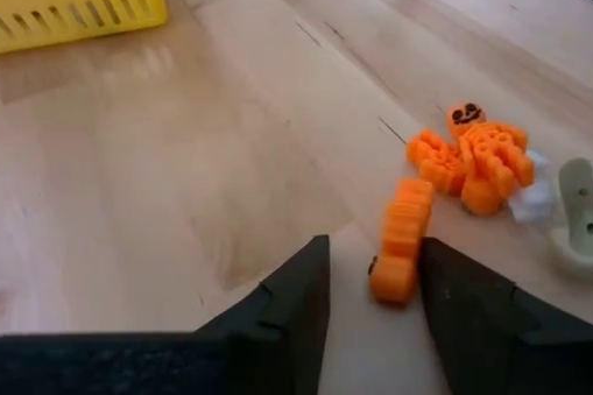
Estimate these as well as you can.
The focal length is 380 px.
> Which direction and how far sideways to align the fingertips with the white trinket @ (530,199)?
It's 0.043 m right.
> Which direction and how far sideways to align the fingertips with the orange pumpkin-headed skeleton @ (478,156)?
It's 0.029 m right.
> Which direction and how far sideways to align the fingertips with the tan skull @ (591,219)?
It's 0.059 m right.
> In the eye-in-hand camera, how far vertically is the orange pumpkin-headed skeleton @ (478,156) from the gripper's approach line?
0.027 m up relative to the gripper axis.
> In the camera on the hand, the white trinket @ (530,199) is how much up or down from the gripper center line?
Roughly 0.016 m up.
> Report the tan skull @ (591,219)'s offset above or below the gripper's aim line in the gripper's own frame.
About 0.012 m up.
> How far does the tan skull @ (591,219) lie from the point of view of this shot?
About 0.103 m.
